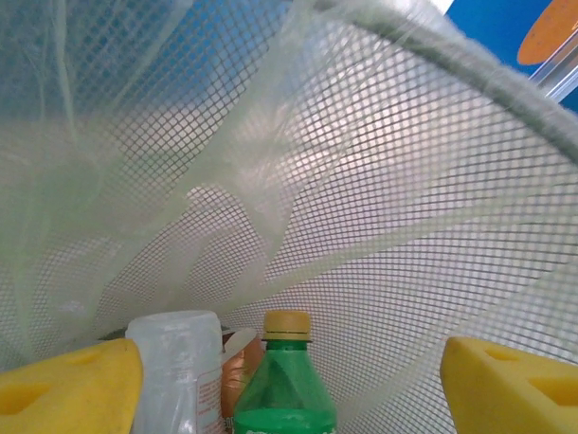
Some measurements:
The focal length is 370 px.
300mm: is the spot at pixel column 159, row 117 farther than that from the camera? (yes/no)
no
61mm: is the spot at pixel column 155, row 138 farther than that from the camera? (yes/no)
yes
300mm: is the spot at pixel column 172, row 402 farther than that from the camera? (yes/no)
no
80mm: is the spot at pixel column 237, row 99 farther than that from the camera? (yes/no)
yes
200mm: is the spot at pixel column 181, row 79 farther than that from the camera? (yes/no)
no
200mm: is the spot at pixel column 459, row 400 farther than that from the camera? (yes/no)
no
